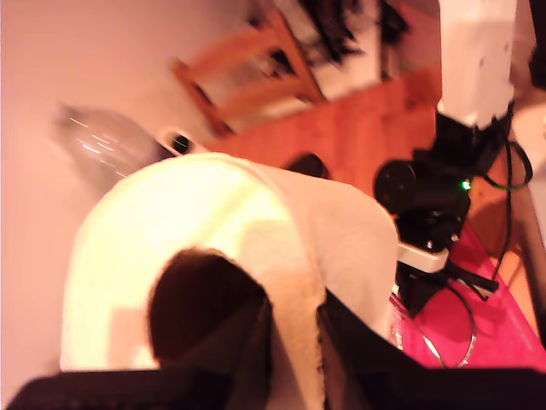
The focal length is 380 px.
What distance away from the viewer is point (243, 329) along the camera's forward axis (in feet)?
0.321

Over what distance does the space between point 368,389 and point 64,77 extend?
2.995ft

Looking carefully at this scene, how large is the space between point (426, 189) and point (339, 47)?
128.6cm

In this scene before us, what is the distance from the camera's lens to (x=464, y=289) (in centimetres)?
51.5

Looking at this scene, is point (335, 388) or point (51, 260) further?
point (51, 260)

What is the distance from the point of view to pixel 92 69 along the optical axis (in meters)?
0.859

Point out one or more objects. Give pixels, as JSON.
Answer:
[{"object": "paper towel roll", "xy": [232, 254]}]

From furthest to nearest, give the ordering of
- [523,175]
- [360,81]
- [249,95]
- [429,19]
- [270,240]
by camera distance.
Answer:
[429,19] → [360,81] → [249,95] → [523,175] → [270,240]

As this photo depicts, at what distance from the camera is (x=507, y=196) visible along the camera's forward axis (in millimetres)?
549

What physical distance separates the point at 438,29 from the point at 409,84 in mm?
1340

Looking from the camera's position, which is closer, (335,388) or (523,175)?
(335,388)

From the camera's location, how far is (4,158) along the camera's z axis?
673 mm

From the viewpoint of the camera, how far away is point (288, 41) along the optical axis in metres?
0.854

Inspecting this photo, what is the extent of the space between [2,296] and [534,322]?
0.780 metres

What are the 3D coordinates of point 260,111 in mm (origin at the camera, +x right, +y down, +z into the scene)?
(-52, -276, 1086)

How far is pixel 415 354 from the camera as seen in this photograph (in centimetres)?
50.7

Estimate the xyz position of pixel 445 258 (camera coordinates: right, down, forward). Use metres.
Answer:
(0.178, 0.052, 0.414)

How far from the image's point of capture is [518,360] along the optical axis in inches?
17.59
